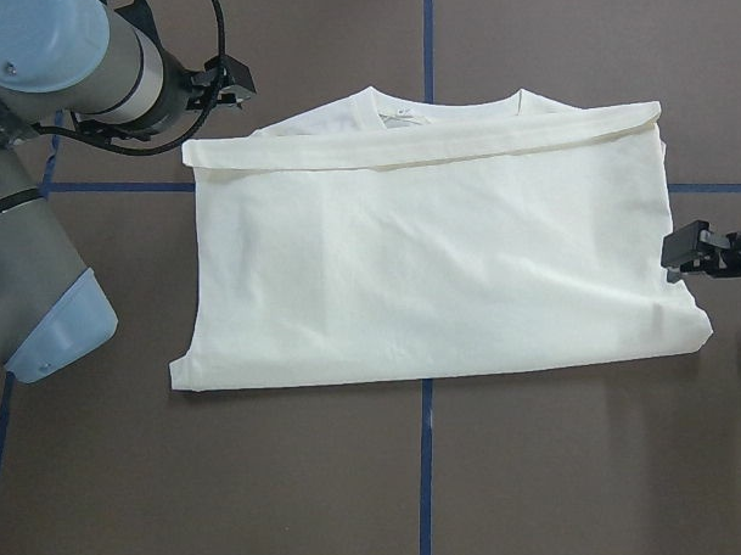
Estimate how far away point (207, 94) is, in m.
0.710
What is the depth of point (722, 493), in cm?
79.0
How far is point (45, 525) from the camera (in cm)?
76.9
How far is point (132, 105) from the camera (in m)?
0.610
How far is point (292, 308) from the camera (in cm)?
83.0
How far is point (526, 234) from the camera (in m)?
0.872
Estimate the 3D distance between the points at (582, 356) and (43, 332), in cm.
47.2
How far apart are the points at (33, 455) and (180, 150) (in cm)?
33.6
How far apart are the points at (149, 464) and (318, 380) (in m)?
0.174
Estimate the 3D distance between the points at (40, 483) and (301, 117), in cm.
44.7
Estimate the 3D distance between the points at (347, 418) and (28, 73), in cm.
43.1
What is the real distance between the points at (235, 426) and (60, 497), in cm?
17.0
